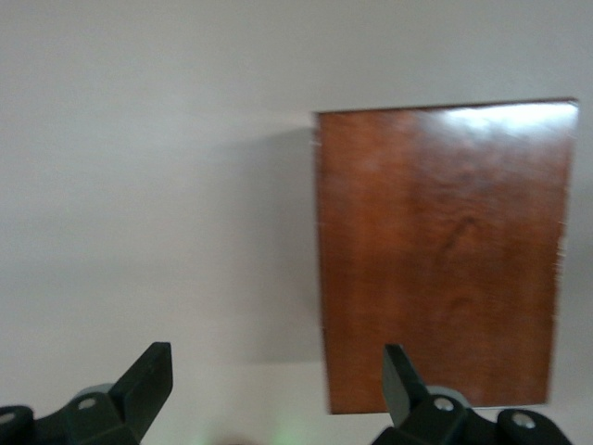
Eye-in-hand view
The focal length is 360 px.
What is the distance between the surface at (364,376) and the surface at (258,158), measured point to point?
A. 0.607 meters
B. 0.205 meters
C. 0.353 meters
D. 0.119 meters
C.
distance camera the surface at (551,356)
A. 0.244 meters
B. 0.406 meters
B.
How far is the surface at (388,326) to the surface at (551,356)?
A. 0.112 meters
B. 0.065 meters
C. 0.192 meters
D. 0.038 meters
C.
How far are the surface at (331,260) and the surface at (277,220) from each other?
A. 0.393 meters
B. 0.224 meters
B.
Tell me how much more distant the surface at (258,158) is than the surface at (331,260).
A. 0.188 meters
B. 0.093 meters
A.
